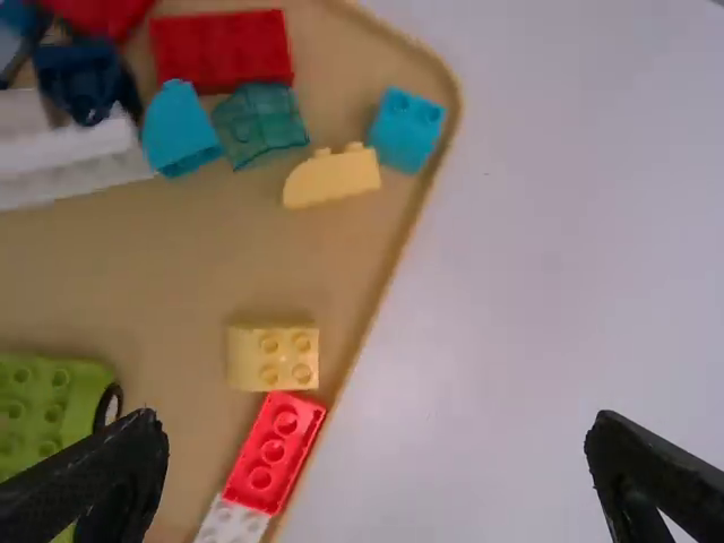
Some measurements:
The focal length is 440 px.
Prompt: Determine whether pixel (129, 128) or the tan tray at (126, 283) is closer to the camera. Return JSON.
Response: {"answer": "pixel (129, 128)"}

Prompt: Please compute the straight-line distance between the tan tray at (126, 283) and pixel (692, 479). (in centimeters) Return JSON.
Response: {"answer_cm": 23.9}

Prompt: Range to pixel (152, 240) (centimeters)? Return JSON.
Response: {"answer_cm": 22.7}

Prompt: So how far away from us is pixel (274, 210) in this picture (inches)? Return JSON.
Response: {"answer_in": 9.3}

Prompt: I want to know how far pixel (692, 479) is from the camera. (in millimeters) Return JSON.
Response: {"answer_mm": 65}

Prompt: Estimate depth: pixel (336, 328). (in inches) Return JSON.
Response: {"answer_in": 9.8}

